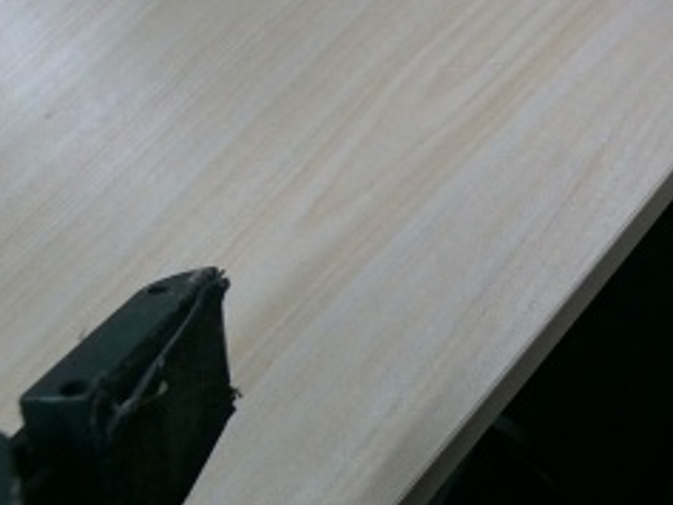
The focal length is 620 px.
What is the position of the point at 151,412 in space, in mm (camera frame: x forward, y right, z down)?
(76, -22, 19)

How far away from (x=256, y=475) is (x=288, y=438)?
0.034 ft

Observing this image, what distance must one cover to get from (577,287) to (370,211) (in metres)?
0.06

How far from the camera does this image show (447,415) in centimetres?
13.0

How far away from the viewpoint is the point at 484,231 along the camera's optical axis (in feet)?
0.48

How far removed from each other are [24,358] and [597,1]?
18.7cm

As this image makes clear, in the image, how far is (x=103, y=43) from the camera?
0.24m

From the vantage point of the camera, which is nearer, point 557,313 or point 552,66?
point 557,313

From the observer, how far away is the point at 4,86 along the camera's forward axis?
247mm

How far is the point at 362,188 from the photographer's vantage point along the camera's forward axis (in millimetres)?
165

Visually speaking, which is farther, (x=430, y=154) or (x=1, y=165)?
(x=1, y=165)

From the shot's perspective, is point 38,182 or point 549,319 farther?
point 38,182

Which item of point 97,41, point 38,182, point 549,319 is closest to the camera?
point 549,319

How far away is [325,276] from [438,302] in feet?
0.10

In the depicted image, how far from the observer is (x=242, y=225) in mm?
174

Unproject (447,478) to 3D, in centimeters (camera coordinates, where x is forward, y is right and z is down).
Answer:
(13.6, 2.5, 5.1)

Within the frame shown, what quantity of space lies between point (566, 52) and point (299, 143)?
7.8 centimetres

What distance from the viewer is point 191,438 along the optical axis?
8.6 cm

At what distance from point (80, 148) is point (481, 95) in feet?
0.43

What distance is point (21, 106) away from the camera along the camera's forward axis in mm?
237

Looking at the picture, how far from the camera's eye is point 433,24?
0.18 m

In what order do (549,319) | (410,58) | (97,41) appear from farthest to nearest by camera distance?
(97,41) → (410,58) → (549,319)

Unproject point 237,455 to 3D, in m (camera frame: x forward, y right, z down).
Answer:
(0.144, -0.022, 0.046)
